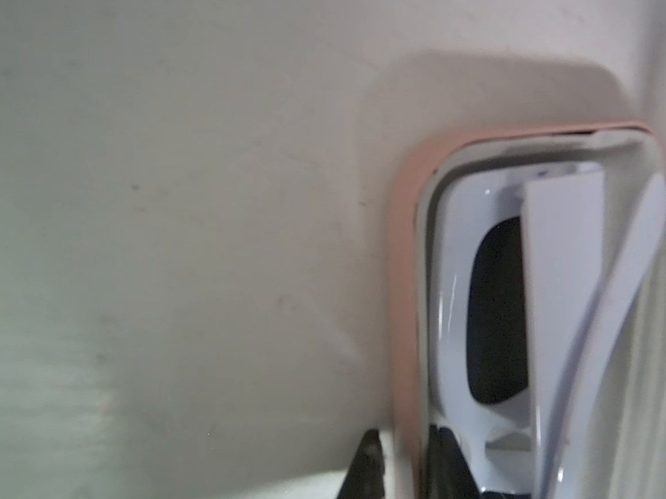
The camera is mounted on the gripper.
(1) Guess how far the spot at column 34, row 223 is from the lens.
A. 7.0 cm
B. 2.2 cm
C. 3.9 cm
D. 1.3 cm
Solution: A
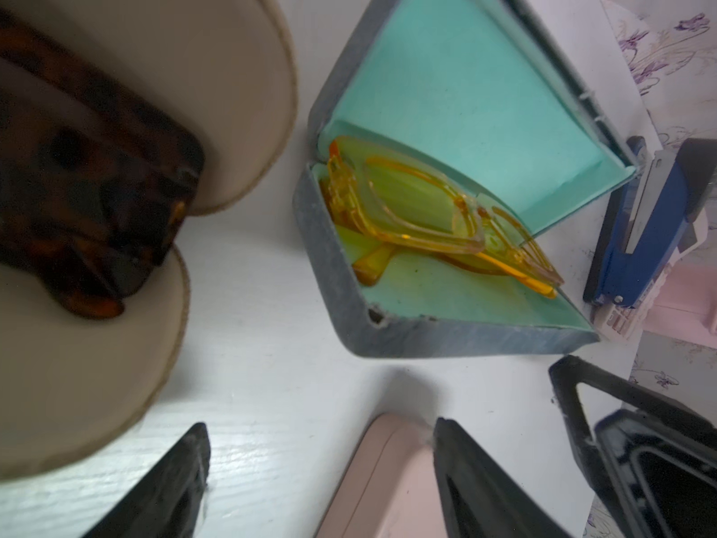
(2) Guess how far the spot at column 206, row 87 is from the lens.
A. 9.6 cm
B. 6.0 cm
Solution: B
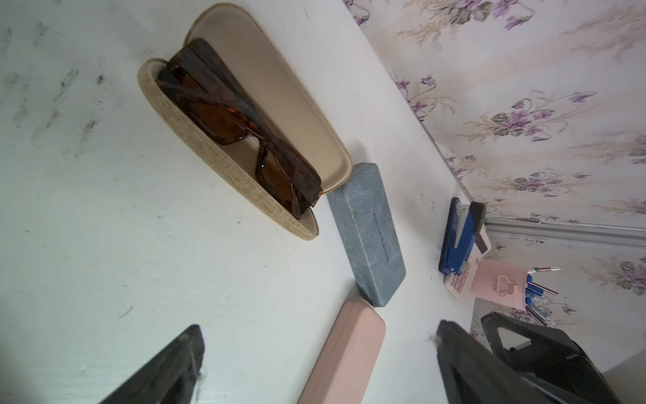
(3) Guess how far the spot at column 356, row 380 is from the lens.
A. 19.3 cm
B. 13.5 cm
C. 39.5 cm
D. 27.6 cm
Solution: D
